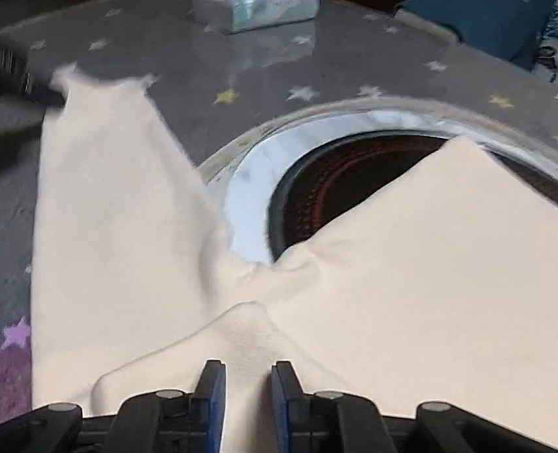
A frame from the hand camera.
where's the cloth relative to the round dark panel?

in front of it, partly covering it

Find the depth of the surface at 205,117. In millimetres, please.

345mm.

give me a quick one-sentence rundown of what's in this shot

A cream cloth is lifted up by a black gripper at the left, over a grey star-patterned surface with a round dark panel in a white ring, and another black gripper shows at the bottom.

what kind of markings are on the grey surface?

It has scattered stars on it, mostly whitish with a few yellow and a purple one.

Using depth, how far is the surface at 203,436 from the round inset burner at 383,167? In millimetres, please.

256mm.

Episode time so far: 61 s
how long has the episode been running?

It's been running for 61 s.

